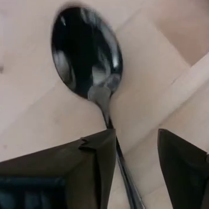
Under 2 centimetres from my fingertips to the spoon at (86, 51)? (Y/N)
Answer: N
